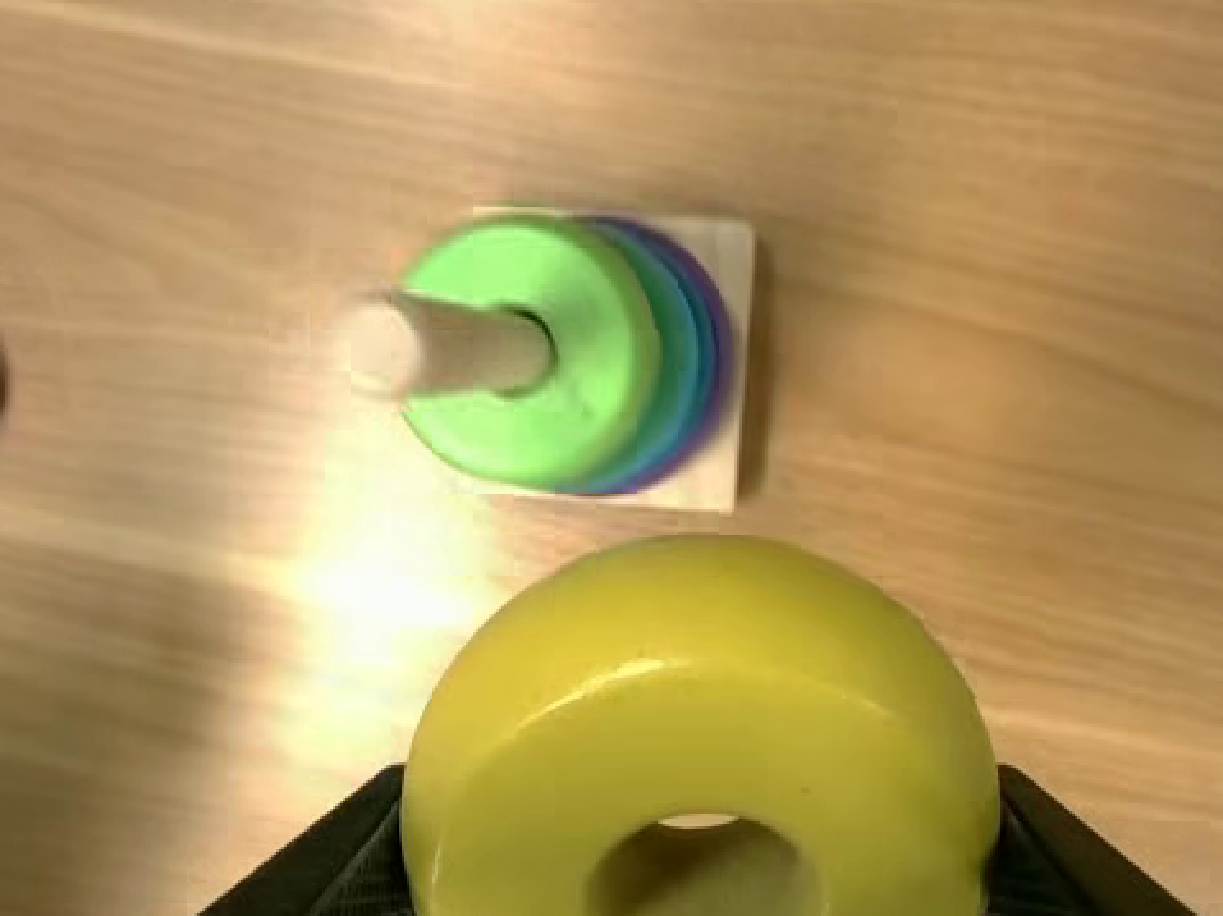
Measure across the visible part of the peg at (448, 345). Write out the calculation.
Physical size ≈ 1.2 cm
Edges: (444, 302), (453, 391)
Size in the image = √((453 − 444)² + (391 − 302)²) = 89 px
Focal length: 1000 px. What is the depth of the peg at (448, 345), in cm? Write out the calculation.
Distance from the camera = focal length × physical size ÷ size in the image = 1000 × 1.2 ÷ 89 = 13.5 cm
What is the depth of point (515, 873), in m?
0.075
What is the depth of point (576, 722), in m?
0.071
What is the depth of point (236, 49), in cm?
30.4
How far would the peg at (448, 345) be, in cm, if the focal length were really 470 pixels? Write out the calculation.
Distance from the camera = focal length × physical size ÷ size in the image = 470 × 1.2 ÷ 89 = 6.3 cm
